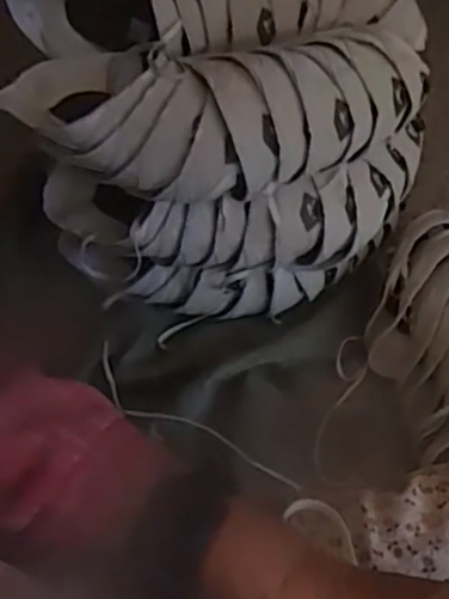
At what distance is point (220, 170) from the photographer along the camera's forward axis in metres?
0.800

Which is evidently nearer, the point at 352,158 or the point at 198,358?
the point at 352,158

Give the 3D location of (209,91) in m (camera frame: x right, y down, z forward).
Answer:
(-0.013, -0.215, 0.791)

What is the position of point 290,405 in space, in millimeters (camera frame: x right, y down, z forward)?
(88, 137, 988)

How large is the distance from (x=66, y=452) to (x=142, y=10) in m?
0.709

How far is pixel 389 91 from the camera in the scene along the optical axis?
0.824 meters

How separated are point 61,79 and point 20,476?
2.090 ft

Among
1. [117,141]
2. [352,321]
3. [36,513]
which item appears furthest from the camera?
[352,321]

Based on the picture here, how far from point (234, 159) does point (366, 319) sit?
32.8 cm

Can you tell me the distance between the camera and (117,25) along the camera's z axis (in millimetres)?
956

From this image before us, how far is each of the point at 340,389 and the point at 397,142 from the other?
0.325 m

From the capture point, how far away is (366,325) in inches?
39.50

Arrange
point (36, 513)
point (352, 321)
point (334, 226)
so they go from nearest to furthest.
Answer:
point (36, 513) < point (334, 226) < point (352, 321)

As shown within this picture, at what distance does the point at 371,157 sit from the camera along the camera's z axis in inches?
35.32

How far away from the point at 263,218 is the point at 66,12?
37.8 cm

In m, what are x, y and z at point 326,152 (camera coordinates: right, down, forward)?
(0.114, -0.163, 0.830)

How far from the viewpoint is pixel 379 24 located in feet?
2.879

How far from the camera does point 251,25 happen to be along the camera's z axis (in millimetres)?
902

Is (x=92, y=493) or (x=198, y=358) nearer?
(x=92, y=493)

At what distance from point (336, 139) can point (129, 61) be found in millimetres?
246

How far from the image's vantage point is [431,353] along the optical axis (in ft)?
2.986

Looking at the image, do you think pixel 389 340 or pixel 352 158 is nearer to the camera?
pixel 352 158

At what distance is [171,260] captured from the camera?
0.953 meters
